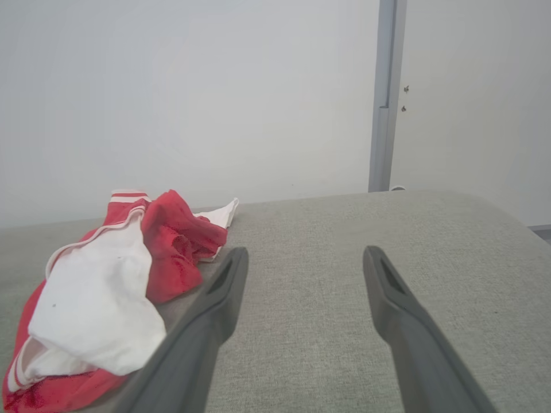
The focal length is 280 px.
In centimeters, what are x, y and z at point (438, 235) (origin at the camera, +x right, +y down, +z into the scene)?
(19.6, 3.5, 32.6)

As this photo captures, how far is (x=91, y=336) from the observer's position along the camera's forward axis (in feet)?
0.580

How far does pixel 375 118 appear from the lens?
57.7cm

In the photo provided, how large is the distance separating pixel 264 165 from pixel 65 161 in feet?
1.301

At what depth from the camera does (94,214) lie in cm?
64.3

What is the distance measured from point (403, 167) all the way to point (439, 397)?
26.56 inches

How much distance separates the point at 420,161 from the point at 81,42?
713mm

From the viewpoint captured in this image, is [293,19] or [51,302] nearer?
[51,302]

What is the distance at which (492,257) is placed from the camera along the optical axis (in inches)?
11.10

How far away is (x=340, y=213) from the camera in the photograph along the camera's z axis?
0.387m

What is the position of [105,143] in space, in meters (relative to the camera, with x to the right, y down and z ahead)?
(-0.331, -0.124, 0.571)

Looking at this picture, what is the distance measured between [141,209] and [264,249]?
135 mm

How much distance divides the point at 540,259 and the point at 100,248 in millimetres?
419

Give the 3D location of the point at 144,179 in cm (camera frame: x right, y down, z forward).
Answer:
(-27.3, -5.7, 61.0)

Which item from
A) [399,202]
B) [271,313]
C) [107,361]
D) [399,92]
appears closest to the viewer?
[107,361]

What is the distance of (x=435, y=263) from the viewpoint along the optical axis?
0.927ft

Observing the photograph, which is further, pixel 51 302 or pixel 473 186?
pixel 473 186

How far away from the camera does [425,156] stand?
25.19 inches

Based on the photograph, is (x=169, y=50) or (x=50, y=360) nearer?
(x=50, y=360)

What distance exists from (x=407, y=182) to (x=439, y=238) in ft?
1.281

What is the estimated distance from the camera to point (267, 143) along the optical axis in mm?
581

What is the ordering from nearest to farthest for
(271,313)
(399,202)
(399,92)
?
(271,313) < (399,202) < (399,92)

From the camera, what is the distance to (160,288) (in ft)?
0.837
